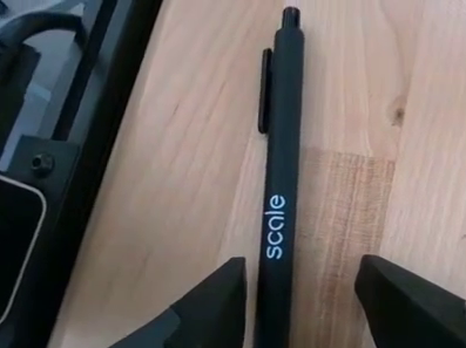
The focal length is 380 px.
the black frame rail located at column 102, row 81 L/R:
left
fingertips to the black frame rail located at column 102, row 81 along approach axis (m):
0.027
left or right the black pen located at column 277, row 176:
left
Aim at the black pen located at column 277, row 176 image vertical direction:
up
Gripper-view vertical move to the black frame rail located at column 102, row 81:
up
